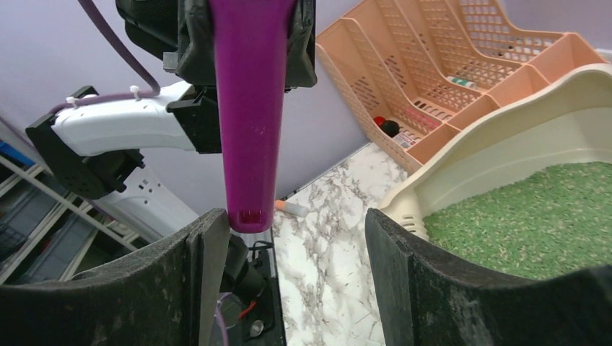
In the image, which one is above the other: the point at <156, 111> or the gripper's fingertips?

the point at <156, 111>

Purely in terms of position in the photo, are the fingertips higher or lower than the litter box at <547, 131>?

lower

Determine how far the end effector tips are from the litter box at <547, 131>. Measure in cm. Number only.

44.0

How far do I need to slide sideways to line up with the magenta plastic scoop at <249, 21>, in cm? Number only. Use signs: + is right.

-1.1

